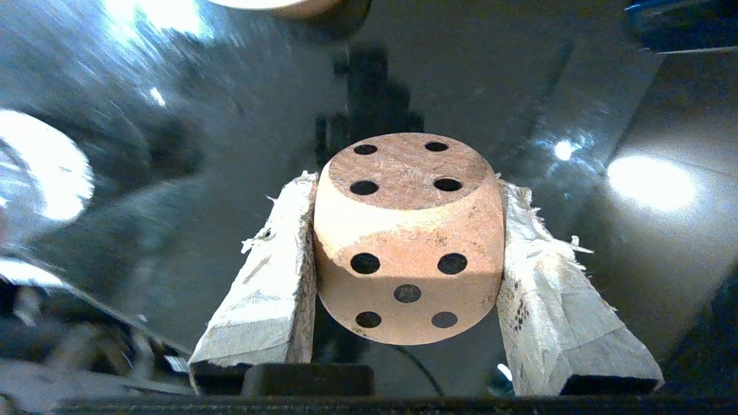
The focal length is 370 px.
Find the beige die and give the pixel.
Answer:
(409, 239)

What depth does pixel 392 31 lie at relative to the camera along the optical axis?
229mm
